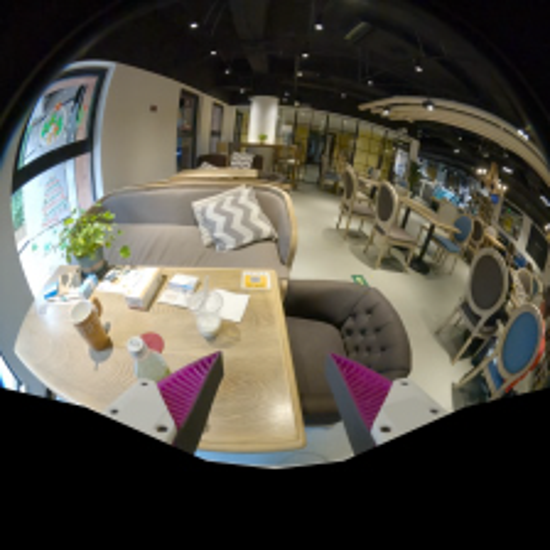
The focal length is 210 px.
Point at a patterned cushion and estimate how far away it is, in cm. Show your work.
Position in the image: (232, 219)
Edges: (198, 230), (262, 210)
Apparent size = √((262 - 198)² + (230 - 210)²) = 67 px
Real size ≈ 46.1 cm
Depth = focal length × real size / apparent size = 210 × 46.1 / 67 = 144.5 cm
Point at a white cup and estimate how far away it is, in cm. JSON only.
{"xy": [209, 313], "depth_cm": 48.2}
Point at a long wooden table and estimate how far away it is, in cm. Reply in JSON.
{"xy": [259, 369], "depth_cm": 48.1}
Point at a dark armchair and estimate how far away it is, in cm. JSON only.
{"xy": [344, 320], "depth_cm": 92.8}
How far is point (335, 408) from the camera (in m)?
0.495
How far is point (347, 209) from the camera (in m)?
2.880
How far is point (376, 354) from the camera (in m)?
0.676
